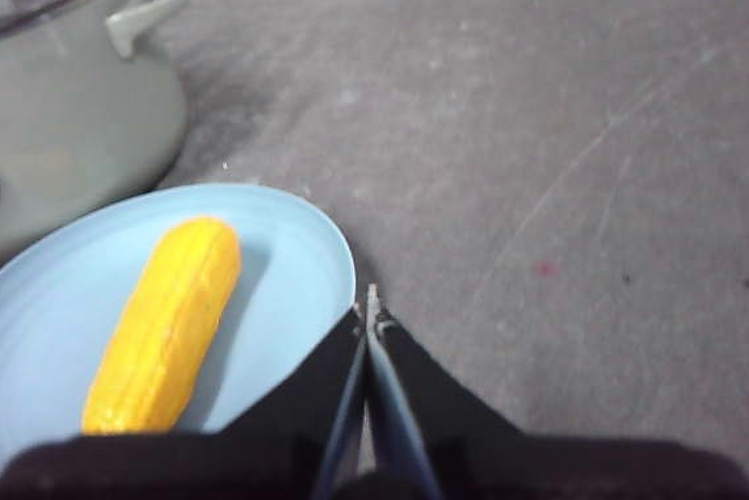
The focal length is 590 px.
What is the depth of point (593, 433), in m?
0.226
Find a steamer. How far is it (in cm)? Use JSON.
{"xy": [57, 129], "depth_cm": 32.2}
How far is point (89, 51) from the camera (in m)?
0.329
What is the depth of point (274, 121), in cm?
46.8
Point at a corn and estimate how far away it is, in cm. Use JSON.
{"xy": [167, 319], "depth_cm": 25.3}
